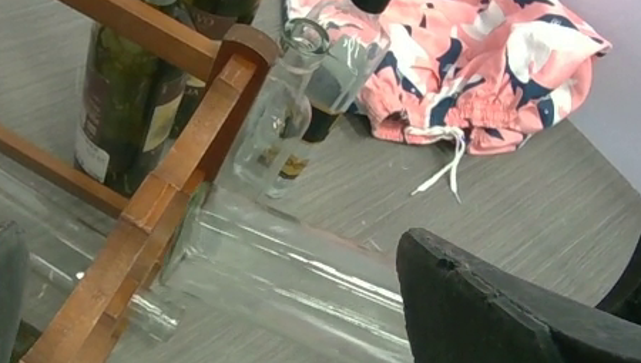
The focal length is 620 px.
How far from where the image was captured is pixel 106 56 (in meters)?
0.394

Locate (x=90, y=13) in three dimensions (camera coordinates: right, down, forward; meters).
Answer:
(-0.133, -0.098, 0.338)

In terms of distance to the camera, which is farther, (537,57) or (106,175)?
(537,57)

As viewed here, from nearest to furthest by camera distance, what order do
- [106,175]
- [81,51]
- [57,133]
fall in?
[106,175]
[57,133]
[81,51]

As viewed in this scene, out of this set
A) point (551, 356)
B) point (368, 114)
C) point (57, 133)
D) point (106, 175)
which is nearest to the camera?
point (551, 356)

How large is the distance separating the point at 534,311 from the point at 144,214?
0.190 meters

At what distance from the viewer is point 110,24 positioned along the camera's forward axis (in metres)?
0.340

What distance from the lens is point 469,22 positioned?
80.7 cm

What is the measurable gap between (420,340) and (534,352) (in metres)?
0.048

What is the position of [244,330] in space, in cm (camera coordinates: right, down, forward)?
(-6.6, 12.7, 52.3)

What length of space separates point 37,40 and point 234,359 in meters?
0.371

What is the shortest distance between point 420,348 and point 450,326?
0.019 meters

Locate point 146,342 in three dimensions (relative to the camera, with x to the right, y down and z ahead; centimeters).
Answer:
(-14.1, 13.0, 48.3)

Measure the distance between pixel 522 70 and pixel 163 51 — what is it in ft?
1.546

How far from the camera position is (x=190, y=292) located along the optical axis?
1.692 feet

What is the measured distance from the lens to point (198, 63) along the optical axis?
338 millimetres

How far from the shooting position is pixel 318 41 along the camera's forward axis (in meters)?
0.355

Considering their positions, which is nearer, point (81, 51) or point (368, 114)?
point (81, 51)

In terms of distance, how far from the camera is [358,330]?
0.540 m

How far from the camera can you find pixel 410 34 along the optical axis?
746 mm

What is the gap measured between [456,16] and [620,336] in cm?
76.7

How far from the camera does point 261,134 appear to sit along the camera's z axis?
42.6cm
